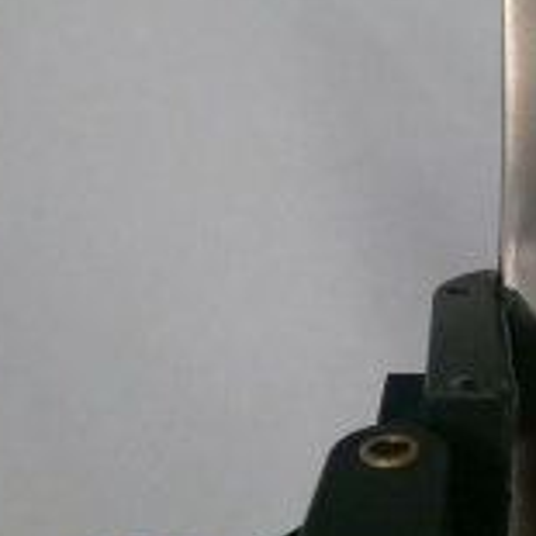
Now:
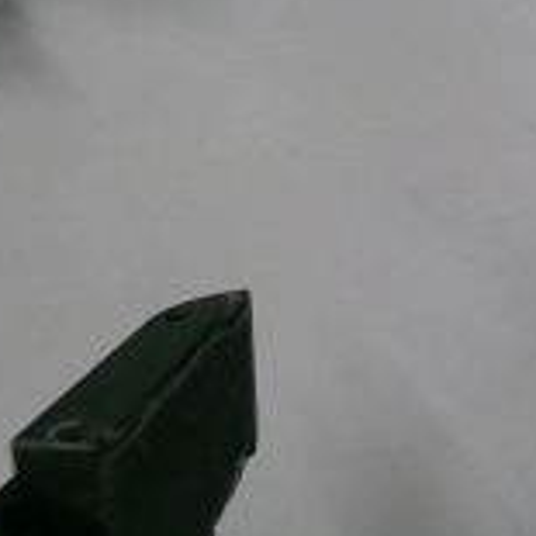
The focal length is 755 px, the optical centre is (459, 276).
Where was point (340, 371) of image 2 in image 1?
[201, 343]
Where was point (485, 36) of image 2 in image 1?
out of view
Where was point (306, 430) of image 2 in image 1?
[175, 404]
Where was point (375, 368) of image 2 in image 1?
[231, 338]
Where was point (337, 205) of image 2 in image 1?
[186, 156]
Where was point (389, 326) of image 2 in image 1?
[242, 294]
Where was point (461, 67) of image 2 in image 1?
out of view
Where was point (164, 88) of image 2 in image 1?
out of view
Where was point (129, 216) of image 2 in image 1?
out of view
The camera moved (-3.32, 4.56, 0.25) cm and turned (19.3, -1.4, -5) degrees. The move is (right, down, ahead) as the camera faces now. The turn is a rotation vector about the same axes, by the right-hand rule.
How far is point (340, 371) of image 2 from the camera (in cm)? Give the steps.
In image 1: (201, 343)
Lens distortion: small
Corrected for the turn = (201, 343) rotated by (-19.3, 1.4, 5) degrees = (183, 591)
Disparity in y = 591 - 371 = 220 px
Pixels from centre = 591 - 276 = 315 px
Depth = (focal length · move down - pixels from centre · move ahead) / disparity = (755 · 4.56 - 315 · 0.25) / 220 = (3442.8 - 78.75) / 220 = 3364.05 / 220 = 15.3 cm
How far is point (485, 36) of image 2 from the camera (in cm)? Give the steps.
In image 1: out of view, so can't triangulate
Depth by eye ≈ 22.7 cm
